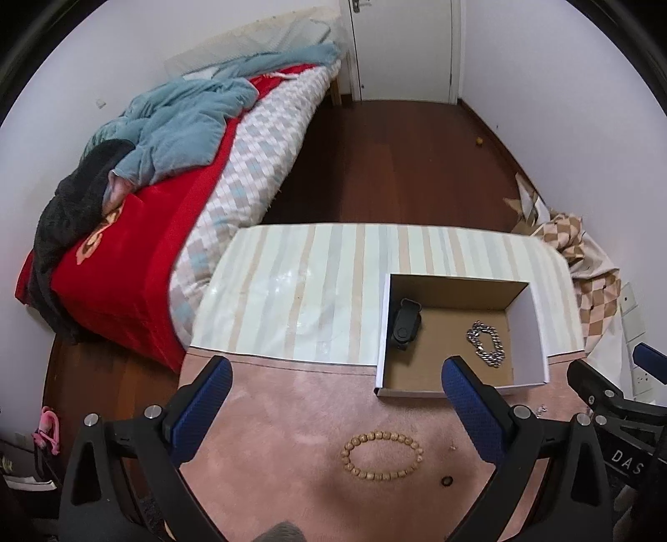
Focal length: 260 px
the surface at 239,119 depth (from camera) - 630 mm
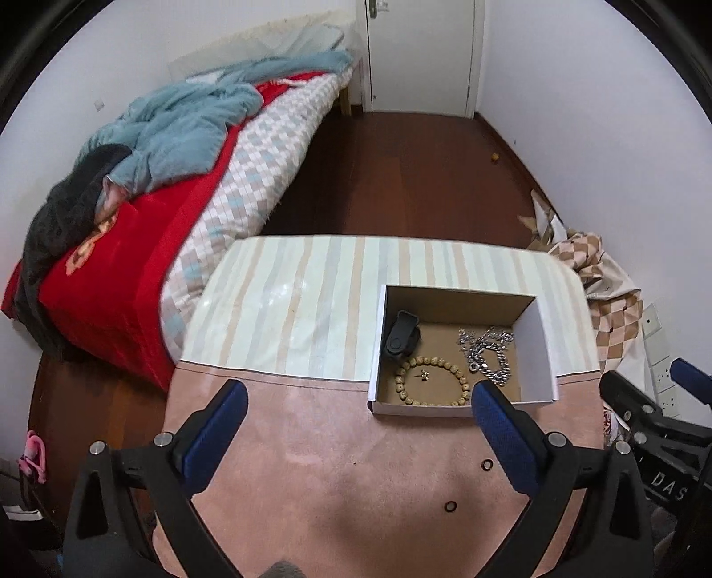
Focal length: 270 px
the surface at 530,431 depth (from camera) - 67 mm
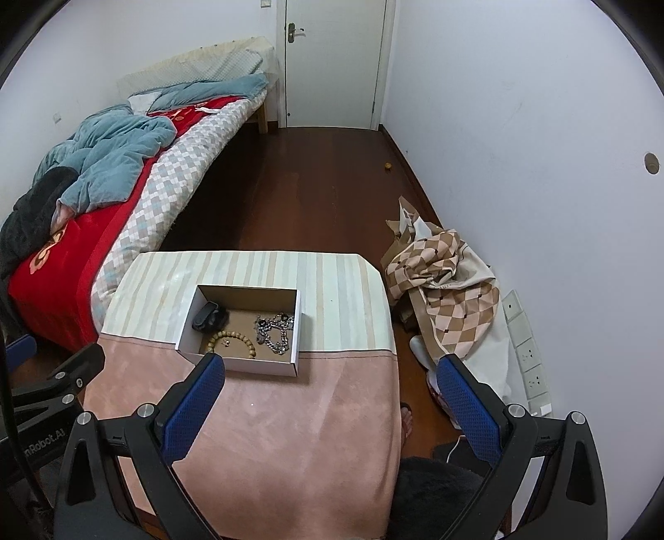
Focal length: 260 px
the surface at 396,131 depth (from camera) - 1709 mm
